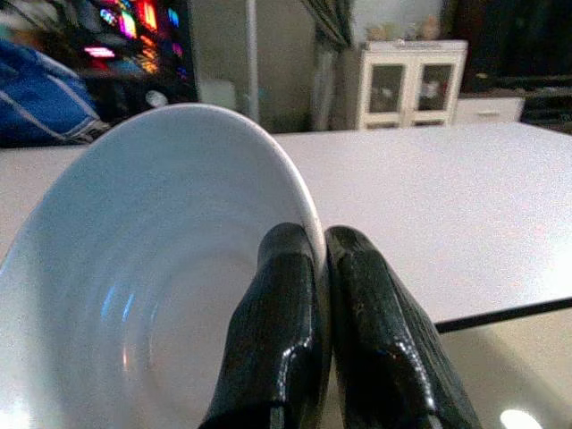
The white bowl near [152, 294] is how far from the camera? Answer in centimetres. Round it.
Approximately 16 cm.

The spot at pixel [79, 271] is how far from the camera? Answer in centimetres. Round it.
Approximately 15 cm.

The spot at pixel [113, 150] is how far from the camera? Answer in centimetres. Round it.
Approximately 14 cm.

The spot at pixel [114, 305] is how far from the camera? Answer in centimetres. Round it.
Approximately 15 cm.

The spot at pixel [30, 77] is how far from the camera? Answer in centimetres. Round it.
Approximately 84 cm.

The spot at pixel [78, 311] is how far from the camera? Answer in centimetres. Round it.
Approximately 15 cm.

